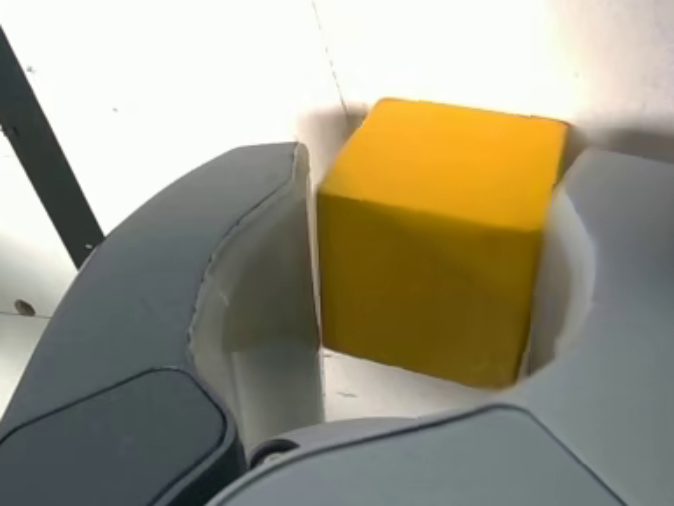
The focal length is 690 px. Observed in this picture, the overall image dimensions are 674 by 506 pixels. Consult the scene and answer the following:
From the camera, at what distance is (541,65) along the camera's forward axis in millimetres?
135

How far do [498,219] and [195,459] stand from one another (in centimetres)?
6.4

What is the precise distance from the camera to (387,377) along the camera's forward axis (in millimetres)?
207

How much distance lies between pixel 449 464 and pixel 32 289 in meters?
0.224

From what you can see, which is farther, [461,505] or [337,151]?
[337,151]

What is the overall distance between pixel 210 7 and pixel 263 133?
0.108ft

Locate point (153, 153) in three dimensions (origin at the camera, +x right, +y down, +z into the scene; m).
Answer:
(-0.051, -0.028, 0.185)

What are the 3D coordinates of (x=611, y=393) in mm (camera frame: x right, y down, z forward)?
(25, 13, 65)

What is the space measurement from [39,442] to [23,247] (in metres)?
0.184

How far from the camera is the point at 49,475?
6.6cm

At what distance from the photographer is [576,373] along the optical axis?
0.221 feet

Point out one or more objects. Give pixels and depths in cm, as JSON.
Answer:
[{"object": "yellow cube", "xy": [440, 238], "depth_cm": 11.4}]

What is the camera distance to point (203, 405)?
0.072 meters

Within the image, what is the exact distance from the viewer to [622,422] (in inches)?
2.47

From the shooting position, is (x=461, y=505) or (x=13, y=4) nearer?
(x=461, y=505)

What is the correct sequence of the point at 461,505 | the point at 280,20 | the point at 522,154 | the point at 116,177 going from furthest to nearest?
the point at 116,177
the point at 280,20
the point at 522,154
the point at 461,505

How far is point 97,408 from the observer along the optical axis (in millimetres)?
72

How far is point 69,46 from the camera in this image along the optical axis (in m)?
0.172
